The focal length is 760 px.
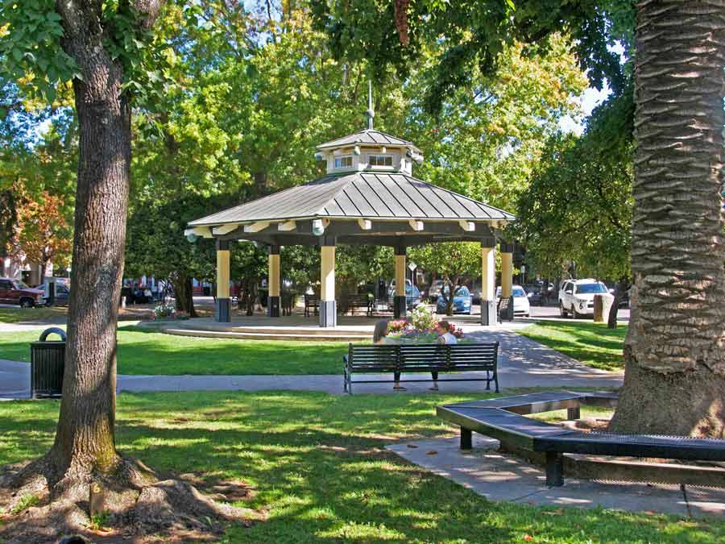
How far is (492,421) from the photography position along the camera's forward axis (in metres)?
6.91

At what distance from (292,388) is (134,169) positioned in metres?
19.8

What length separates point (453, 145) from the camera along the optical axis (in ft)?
111

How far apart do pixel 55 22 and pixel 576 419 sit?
6768mm

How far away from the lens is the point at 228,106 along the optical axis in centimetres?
3119

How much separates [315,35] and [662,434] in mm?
29338

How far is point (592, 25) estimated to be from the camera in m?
13.2

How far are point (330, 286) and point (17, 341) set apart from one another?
9126 millimetres

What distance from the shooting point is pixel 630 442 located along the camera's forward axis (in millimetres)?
5859

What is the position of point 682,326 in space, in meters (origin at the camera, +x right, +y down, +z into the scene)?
(2.77, 0.47, 6.55)

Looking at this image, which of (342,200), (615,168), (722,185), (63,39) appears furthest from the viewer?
(342,200)

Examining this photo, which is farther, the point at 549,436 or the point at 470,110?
the point at 470,110

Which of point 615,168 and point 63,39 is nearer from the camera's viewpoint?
point 63,39

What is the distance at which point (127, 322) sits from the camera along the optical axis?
1166 inches

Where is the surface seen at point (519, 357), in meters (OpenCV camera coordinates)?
(3.78, 2.06, 18.27)

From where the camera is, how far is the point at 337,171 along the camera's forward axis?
27.4 meters

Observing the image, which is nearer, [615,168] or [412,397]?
[412,397]

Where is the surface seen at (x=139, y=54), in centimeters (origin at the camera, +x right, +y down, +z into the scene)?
(-172, -168, 584)

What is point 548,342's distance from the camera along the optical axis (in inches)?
853

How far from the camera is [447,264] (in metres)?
33.1

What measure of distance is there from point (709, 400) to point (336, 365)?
412 inches

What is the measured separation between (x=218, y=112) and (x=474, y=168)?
11375 millimetres

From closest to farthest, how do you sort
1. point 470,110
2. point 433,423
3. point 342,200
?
point 433,423, point 342,200, point 470,110
